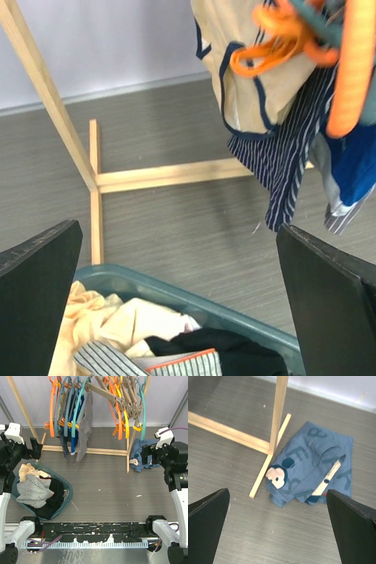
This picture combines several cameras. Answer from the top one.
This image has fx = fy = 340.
Guess how far the spot at pixel (287, 313) is from the lens.
a: 27 centimetres
b: 47 centimetres
b
Please report the distance between the lens and the wooden rack at pixel (164, 174).
a: 38 centimetres
b: 54 centimetres
b
Camera-to-spot at pixel (316, 180) range?
a: 35 centimetres
b: 58 centimetres
b
How far is the spot at pixel (305, 193) from where the picture was taken?
a: 110 centimetres
b: 56 centimetres
b
Find the distance between the spot at pixel (208, 220) and the camera.
a: 31 centimetres
b: 18 centimetres
c: 54 centimetres
c
How far away does the spot at pixel (320, 232) sit from the point where this was shot?
a: 25 centimetres
b: 115 centimetres
c: 248 centimetres
d: 53 centimetres
d
Work out how far the spot at pixel (24, 158) is from the camera's viewpoint.
a: 60 centimetres
b: 28 centimetres
c: 125 centimetres
a
